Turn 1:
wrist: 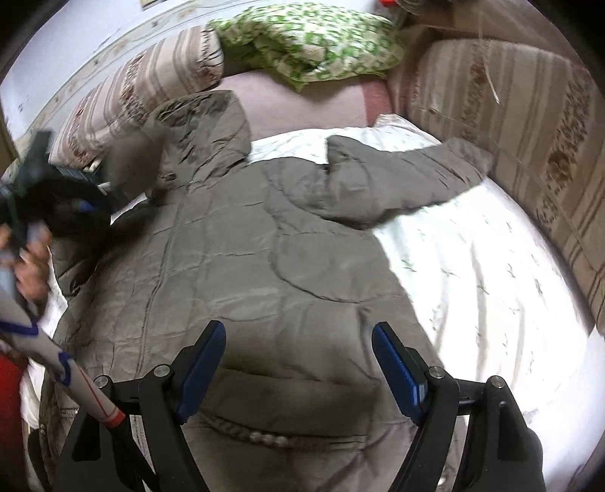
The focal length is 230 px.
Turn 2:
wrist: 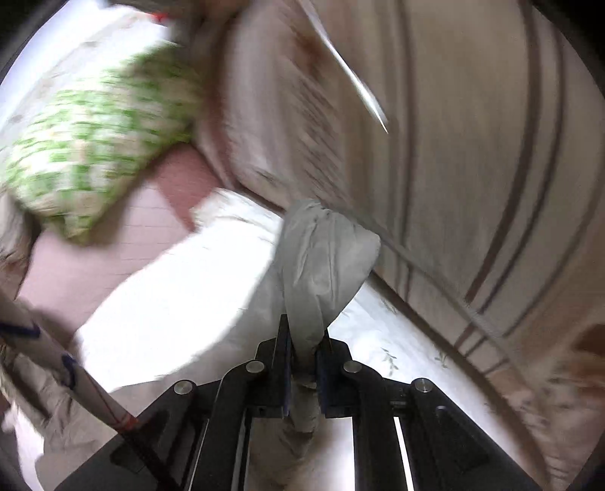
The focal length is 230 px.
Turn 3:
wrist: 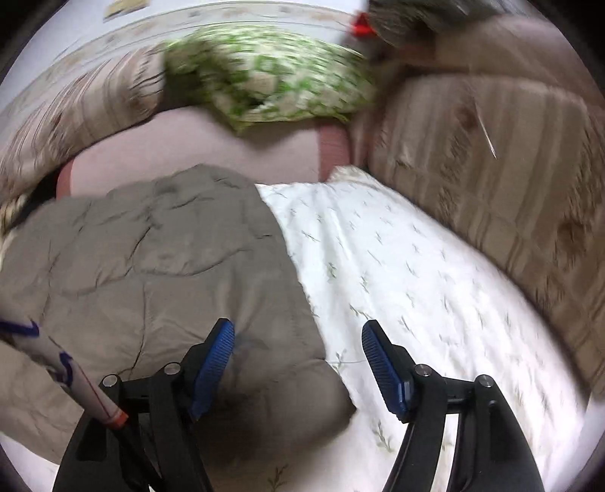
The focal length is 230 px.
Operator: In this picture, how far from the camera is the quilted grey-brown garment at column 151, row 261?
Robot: Approximately 14 cm
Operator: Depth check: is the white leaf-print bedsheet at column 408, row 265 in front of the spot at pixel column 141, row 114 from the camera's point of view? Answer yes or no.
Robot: Yes
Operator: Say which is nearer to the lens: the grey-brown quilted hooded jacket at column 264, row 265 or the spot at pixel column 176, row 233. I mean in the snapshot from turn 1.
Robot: The grey-brown quilted hooded jacket at column 264, row 265
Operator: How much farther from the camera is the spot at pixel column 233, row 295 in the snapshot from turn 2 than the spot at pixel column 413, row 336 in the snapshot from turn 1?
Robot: 12 cm
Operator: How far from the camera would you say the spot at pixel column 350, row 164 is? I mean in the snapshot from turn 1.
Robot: Approximately 27 cm
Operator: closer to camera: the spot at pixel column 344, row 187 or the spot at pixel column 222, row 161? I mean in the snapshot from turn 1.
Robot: The spot at pixel column 344, row 187
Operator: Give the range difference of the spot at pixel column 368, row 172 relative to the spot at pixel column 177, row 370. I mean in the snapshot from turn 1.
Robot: Approximately 19 cm
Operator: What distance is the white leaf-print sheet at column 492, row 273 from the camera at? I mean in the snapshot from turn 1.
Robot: Approximately 20 cm
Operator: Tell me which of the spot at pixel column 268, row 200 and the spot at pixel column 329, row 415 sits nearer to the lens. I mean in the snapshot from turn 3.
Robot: The spot at pixel column 329, row 415
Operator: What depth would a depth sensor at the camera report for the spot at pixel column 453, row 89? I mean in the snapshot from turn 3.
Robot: Approximately 28 cm
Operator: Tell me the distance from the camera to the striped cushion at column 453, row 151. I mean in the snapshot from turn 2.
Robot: Approximately 8 cm
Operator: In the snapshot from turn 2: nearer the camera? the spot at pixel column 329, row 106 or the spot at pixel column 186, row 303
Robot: The spot at pixel column 329, row 106
